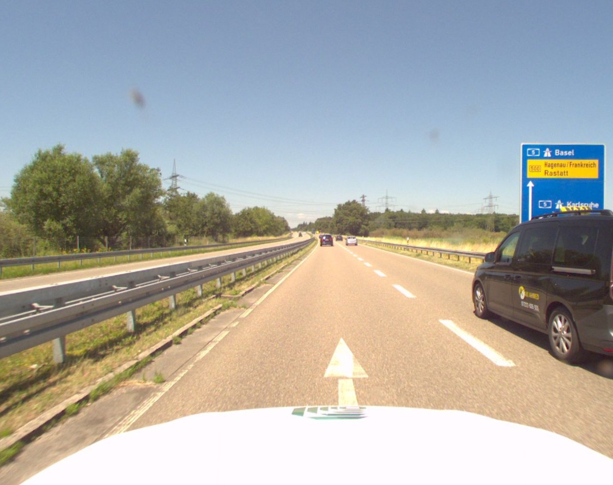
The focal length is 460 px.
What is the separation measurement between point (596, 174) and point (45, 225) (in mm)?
40260

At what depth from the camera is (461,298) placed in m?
10.5

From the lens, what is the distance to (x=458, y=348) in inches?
233

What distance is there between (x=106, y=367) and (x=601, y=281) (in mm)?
5293

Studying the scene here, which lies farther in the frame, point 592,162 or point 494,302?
point 592,162

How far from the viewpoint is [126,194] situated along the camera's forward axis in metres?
49.5

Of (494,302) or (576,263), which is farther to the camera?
(494,302)

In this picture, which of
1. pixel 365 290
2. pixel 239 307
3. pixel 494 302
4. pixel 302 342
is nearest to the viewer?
pixel 302 342

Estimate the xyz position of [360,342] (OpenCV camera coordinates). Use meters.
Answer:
(0.76, 1.37, 6.39)

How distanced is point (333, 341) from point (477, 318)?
10.3 feet

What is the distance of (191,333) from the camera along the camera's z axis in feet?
24.2

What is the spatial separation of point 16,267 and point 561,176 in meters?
24.5

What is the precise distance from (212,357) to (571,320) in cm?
435

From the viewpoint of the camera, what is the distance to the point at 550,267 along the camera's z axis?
5624 millimetres

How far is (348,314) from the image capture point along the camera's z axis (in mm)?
8774

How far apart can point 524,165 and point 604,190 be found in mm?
3237

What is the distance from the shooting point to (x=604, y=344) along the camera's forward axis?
14.9 feet

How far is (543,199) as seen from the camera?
17891mm

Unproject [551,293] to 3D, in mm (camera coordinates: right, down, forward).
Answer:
(3062, 625, 5584)

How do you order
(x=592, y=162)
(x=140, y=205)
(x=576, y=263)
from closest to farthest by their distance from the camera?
(x=576, y=263), (x=592, y=162), (x=140, y=205)

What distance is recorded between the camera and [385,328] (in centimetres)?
730

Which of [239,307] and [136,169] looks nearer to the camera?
[239,307]

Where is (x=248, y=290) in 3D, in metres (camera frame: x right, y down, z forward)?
(-1.57, 1.30, 12.78)
